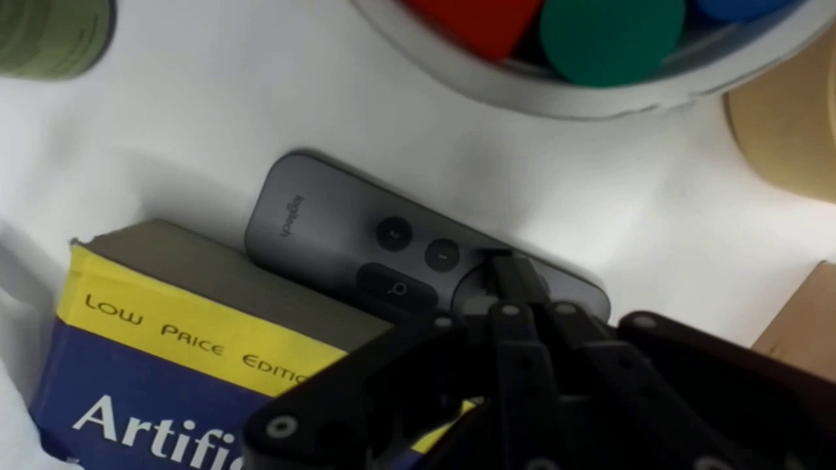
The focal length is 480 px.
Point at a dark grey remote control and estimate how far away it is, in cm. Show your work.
Position in the image: (343, 237)
Edge pixels: (346, 301), (397, 196)
Size in pixels = √((397 − 346)² + (301 − 196)²) = 117 px
True size ≈ 4.5 cm
Distance = focal length × true size ÷ size in pixels = 480 × 4.5 ÷ 117 = 18.5 cm
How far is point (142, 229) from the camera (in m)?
0.163
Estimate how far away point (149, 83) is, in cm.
16.7
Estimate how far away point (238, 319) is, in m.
0.144
